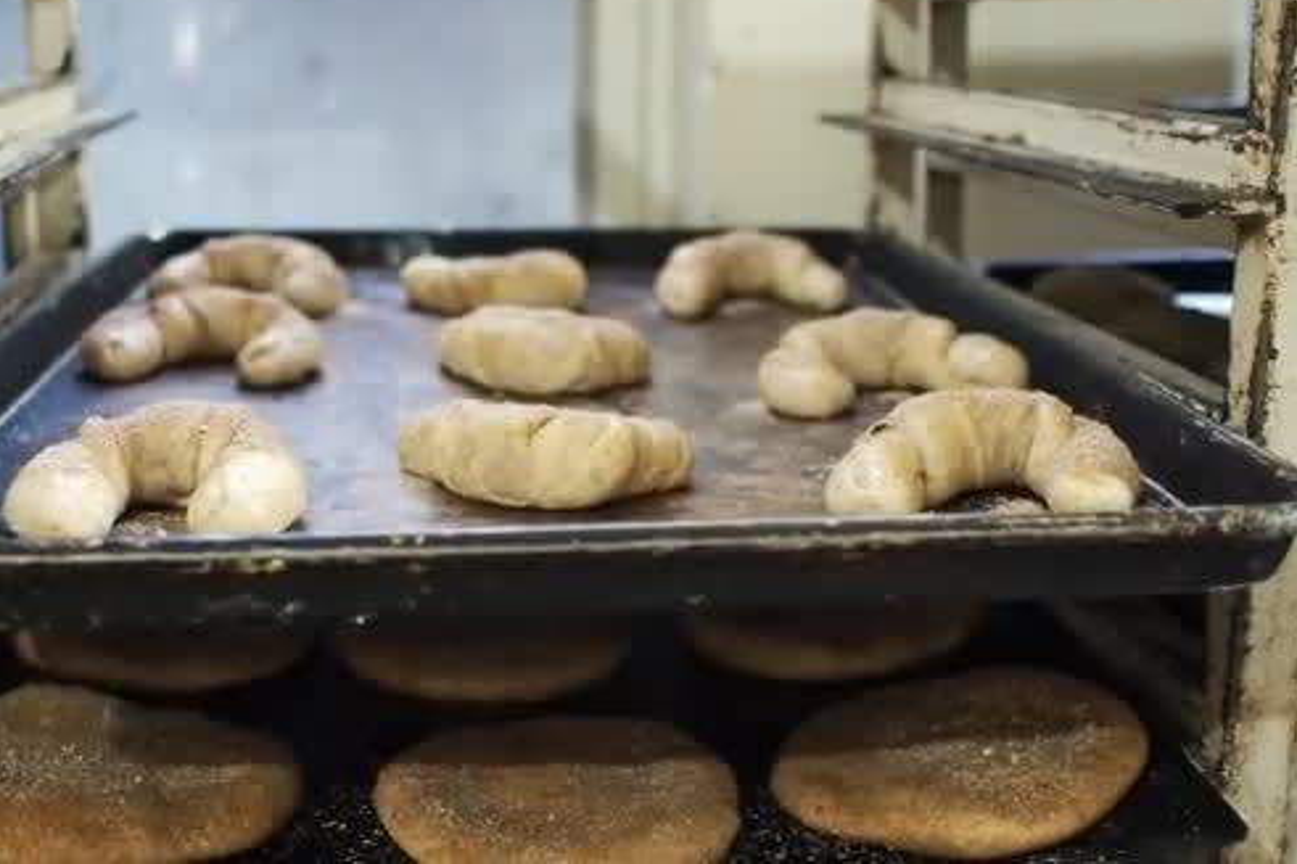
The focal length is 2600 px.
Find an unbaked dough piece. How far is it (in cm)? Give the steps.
Location: (983, 455)
Opposite edges: (841, 458), (1129, 453)
Apparent size = √((1129 − 841)² + (458 − 453)²) = 288 px
Physical size ≈ 12.0 cm
Depth = focal length × physical size / apparent size = 2600 × 12.0 / 288 = 108.3 cm
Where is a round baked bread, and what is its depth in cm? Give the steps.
Location: (828, 640)
Opposite edges: (690, 643), (970, 632)
Apparent size = √((970 − 690)² + (643 − 632)²) = 280 px
Physical size ≈ 13.4 cm
Depth = focal length × physical size / apparent size = 2600 × 13.4 / 280 = 124.4 cm
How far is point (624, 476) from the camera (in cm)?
109.6
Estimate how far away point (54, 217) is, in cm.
166.6
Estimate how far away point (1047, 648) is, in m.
1.267
